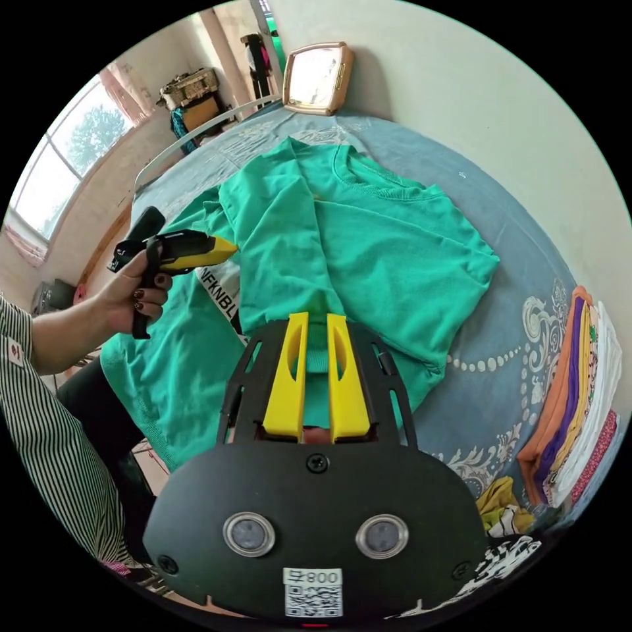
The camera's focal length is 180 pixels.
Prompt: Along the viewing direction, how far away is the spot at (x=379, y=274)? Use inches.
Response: 10.0 inches

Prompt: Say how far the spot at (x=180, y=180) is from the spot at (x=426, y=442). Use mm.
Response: 1033 millimetres

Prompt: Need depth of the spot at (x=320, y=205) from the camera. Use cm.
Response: 30.2 centimetres

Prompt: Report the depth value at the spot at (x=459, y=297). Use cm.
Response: 21.8 centimetres

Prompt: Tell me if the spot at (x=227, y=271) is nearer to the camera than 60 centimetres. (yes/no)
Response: yes

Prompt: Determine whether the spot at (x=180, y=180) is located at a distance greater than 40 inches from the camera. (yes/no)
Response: no

